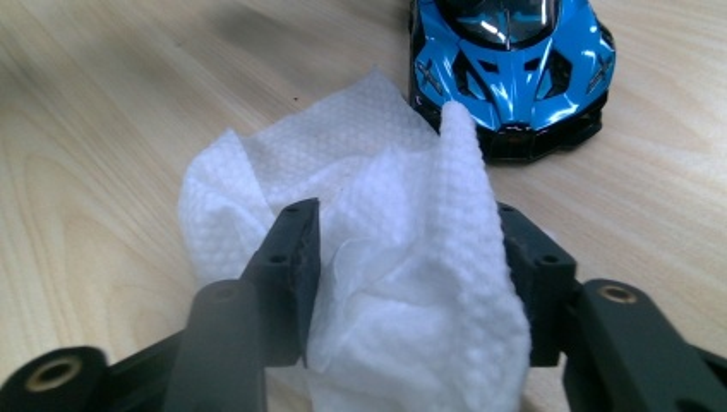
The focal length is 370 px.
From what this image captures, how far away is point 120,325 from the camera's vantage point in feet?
0.358

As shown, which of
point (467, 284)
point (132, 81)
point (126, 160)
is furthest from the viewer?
point (132, 81)

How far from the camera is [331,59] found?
16.6 centimetres

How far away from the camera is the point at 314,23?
0.596 ft

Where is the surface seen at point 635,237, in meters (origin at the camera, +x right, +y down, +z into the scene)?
(0.081, 0.010, 0.110)

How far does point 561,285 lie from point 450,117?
1.95 inches

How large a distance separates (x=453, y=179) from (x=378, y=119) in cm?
5.4

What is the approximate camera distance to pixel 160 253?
12.1 centimetres

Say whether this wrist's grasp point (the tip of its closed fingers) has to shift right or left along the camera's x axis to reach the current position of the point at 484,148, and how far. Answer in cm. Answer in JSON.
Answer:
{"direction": "right", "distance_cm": 3.1}

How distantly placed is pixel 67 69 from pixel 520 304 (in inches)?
8.72

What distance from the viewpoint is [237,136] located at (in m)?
0.140

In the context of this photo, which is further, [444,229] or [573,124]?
[573,124]

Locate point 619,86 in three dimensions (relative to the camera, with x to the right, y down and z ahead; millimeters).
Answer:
(100, -46, 143)

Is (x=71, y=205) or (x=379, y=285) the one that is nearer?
(x=379, y=285)

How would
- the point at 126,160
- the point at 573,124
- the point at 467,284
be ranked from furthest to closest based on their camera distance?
the point at 126,160 > the point at 573,124 > the point at 467,284

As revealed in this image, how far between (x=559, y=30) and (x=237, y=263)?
0.424 feet

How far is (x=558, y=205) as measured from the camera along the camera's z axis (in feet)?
0.388

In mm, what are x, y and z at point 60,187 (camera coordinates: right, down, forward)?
(-114, -6, 140)

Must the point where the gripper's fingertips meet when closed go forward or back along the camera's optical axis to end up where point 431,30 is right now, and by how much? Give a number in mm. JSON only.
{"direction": "forward", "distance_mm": 20}

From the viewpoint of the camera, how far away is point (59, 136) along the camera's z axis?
0.155 metres

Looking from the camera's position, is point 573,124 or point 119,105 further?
point 119,105

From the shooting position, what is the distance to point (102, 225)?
129 millimetres

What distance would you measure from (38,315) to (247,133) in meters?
0.088

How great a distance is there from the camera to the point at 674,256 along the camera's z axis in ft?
0.350

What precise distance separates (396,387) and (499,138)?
81mm

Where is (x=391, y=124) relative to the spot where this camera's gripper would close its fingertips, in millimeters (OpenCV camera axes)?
(1, -34, 13)

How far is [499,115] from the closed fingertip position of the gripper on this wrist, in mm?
49
